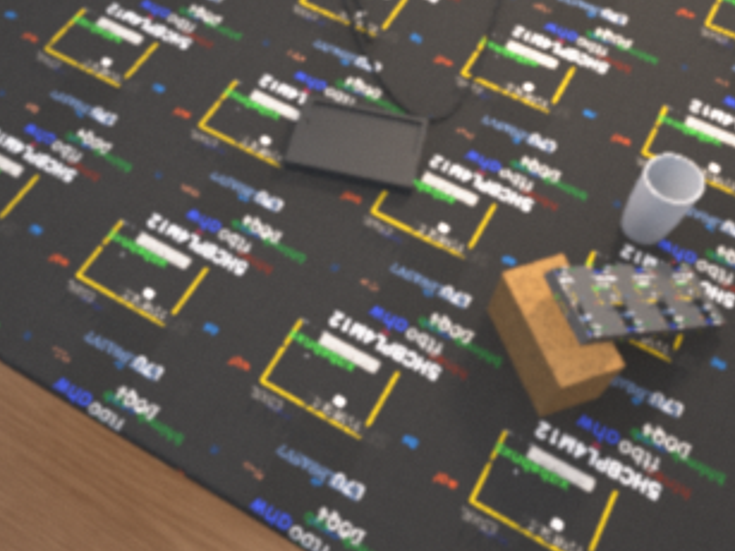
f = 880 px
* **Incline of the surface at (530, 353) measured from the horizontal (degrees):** 89
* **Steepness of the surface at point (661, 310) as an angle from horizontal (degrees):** 29
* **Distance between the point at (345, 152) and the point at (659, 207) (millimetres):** 303
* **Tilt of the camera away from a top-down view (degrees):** 28
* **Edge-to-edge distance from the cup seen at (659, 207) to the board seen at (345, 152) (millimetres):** 206
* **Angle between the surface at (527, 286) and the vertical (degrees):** 89
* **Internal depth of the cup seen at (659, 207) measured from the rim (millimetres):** 79
